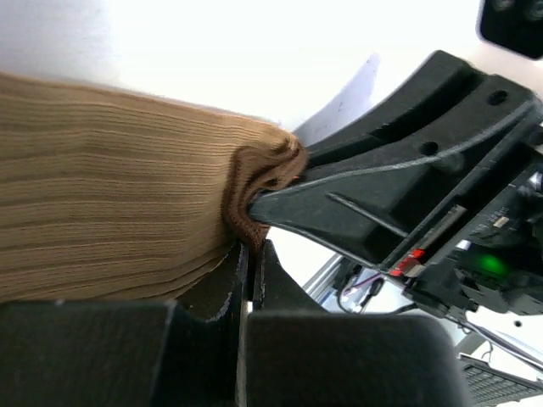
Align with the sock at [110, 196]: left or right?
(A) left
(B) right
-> A
